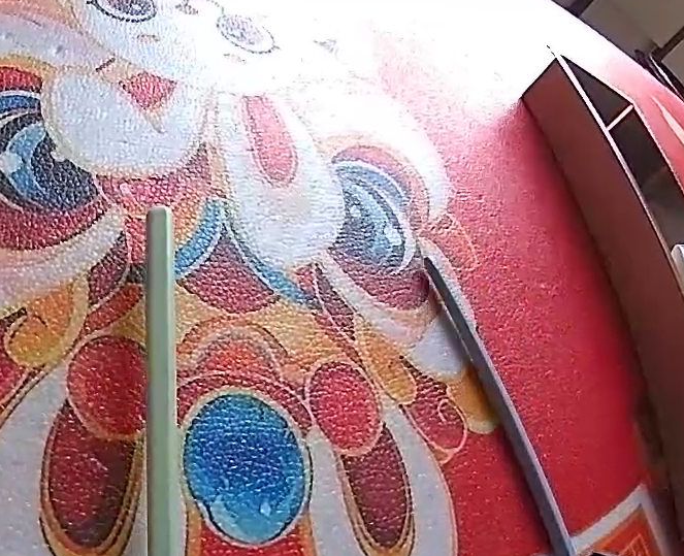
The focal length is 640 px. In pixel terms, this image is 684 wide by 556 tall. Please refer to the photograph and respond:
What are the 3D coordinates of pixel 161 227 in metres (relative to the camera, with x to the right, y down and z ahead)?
(-0.046, -0.014, 0.163)

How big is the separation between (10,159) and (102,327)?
0.203 feet

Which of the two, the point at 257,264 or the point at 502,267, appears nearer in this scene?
the point at 257,264

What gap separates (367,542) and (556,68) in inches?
12.17

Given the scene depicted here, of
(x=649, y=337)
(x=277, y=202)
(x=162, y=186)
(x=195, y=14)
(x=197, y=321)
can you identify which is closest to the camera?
(x=197, y=321)

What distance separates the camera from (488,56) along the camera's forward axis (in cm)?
40.1

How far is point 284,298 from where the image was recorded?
187 millimetres

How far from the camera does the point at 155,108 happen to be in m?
0.207

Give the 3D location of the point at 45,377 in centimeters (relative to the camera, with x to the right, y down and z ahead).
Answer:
(-6.9, 2.2, 13.5)

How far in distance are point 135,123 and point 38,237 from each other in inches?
2.37

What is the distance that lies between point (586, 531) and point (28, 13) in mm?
279

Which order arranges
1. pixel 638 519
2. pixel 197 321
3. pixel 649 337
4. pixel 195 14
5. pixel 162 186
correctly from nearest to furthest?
pixel 197 321 < pixel 162 186 < pixel 638 519 < pixel 195 14 < pixel 649 337

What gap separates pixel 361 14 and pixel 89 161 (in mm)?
212

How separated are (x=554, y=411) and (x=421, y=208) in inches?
3.60

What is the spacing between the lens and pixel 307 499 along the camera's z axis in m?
0.155

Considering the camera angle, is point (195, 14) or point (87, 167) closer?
point (87, 167)

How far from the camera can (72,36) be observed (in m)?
0.211

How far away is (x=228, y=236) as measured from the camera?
0.189m

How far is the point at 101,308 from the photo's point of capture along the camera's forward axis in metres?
0.153

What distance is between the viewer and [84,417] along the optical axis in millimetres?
135

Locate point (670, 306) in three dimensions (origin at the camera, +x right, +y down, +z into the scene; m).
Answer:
(0.158, 0.004, 0.275)

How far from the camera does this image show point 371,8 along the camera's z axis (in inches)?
13.75
